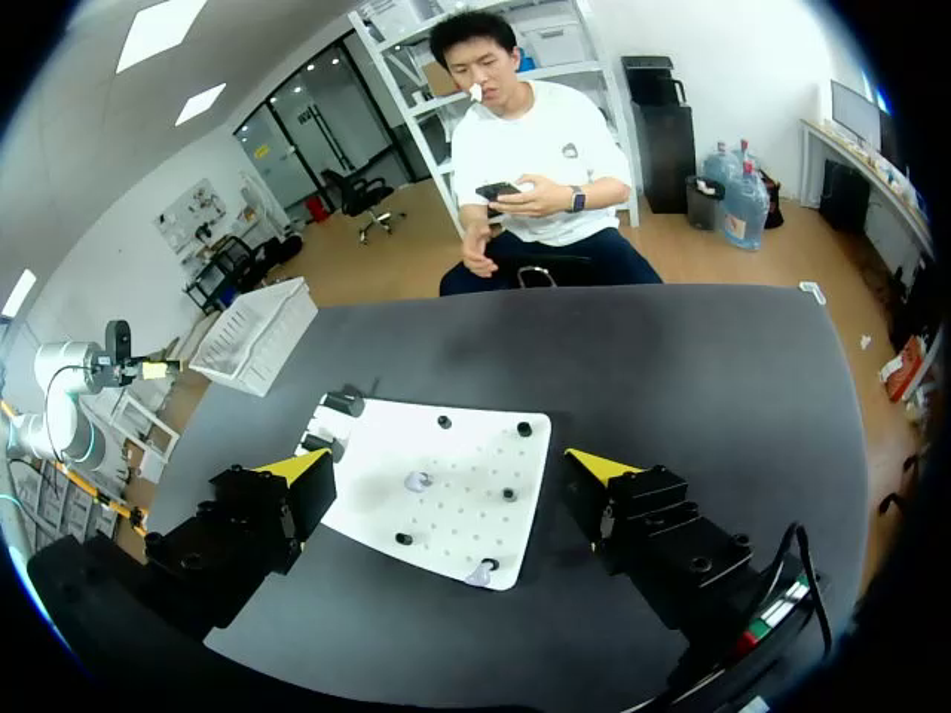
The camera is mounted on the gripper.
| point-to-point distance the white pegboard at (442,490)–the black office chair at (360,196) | 110.1 inches |
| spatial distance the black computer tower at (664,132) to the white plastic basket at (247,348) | 85.5 inches |
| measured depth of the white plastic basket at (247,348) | 25.7 inches |
